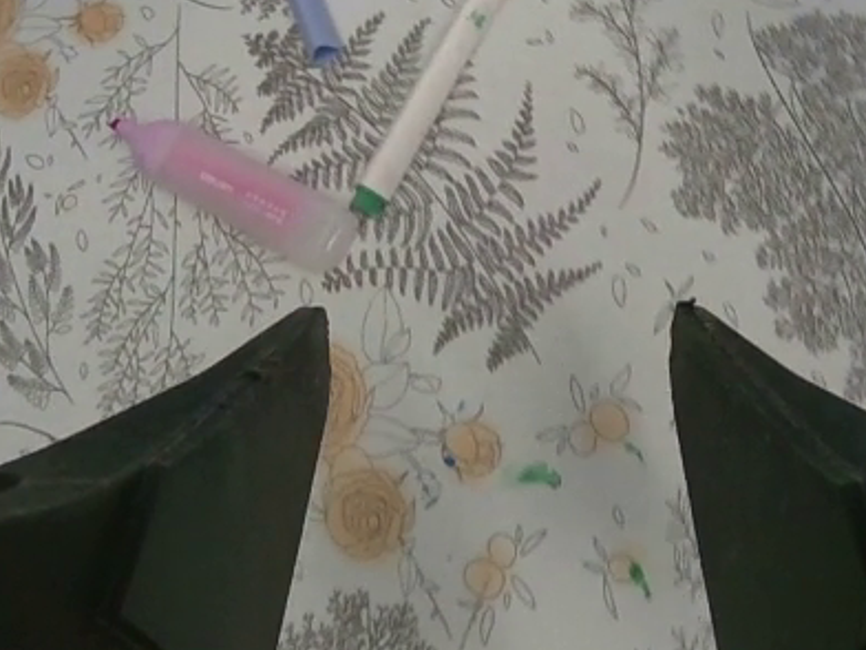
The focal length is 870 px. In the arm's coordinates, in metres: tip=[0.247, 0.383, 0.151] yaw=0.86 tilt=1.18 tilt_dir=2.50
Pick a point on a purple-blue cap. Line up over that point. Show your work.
Purple-blue cap: pixel (308, 1)
Spot straight below the gripper: (570, 399)
Error right in the picture ≈ -0.091 m
Error up in the picture ≈ 0.141 m
Picture right, in the arm's axes = (cos(yaw), sin(yaw)) = (cos(0.86), sin(0.86)) = (0.652, 0.758)
Picture up, in the arm's axes = (-sin(yaw), cos(yaw)) = (-0.758, 0.652)
Move = error right × picture right + error up × picture up = -0.091 × (0.652, 0.758) + 0.141 × (-0.758, 0.652) = (-0.166, 0.023) m
Target = tip + move = (0.247, 0.383) + (-0.166, 0.023) = (0.081, 0.406) m
Length of the move = √((-0.166)² + 0.023²) = 0.168 m
Lined up before moving (within 0.02 m)? 0.168 ≥ 0.02, so no
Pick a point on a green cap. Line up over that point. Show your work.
Green cap: pixel (370, 204)
Spot straight below the gripper: (570, 399)
Error right in the picture ≈ -0.065 m
Error up in the picture ≈ 0.064 m
Picture right, in the arm's axes = (cos(yaw), sin(yaw)) = (cos(0.86), sin(0.86)) = (0.652, 0.758)
Picture up, in the arm's axes = (-sin(yaw), cos(yaw)) = (-0.758, 0.652)
Move = error right × picture right + error up × picture up = -0.065 × (0.652, 0.758) + 0.064 × (-0.758, 0.652) = (-0.091, -0.008) m
Target = tip + move = (0.247, 0.383) + (-0.091, -0.008) = (0.156, 0.375) m
Length of the move = √((-0.091)² + (-0.008)²) = 0.091 m
Lined up before moving (within 0.02 m)? 0.091 ≥ 0.02, so no
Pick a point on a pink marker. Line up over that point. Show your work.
Pink marker: pixel (297, 222)
Spot straight below the gripper: (570, 399)
Error right in the picture ≈ -0.089 m
Error up in the picture ≈ 0.057 m
Picture right, in the arm's axes = (cos(yaw), sin(yaw)) = (cos(0.86), sin(0.86)) = (0.652, 0.758)
Picture up, in the arm's axes = (-sin(yaw), cos(yaw)) = (-0.758, 0.652)
Move = error right × picture right + error up × picture up = -0.089 × (0.652, 0.758) + 0.057 × (-0.758, 0.652) = (-0.101, -0.030) m
Target = tip + move = (0.247, 0.383) + (-0.101, -0.030) = (0.146, 0.353) m
Length of the move = √((-0.101)² + (-0.030)²) = 0.105 m
Lined up before moving (within 0.02 m)? 0.105 ≥ 0.02, so no
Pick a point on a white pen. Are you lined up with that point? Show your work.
White pen: pixel (469, 27)
Spot straight below the gripper: (570, 399)
Error right in the picture ≈ -0.032 m
Error up in the picture ≈ 0.126 m
Picture right, in the arm's axes = (cos(yaw), sin(yaw)) = (cos(0.86), sin(0.86)) = (0.652, 0.758)
Picture up, in the arm's axes = (-sin(yaw), cos(yaw)) = (-0.758, 0.652)
Move = error right × picture right + error up × picture up = -0.032 × (0.652, 0.758) + 0.126 × (-0.758, 0.652) = (-0.116, 0.058) m
Target = tip + move = (0.247, 0.383) + (-0.116, 0.058) = (0.131, 0.441) m
Length of the move = √((-0.116)² + 0.058²) = 0.130 m
Lined up (within 0.02 m)? 0.130 ≥ 0.02, so no
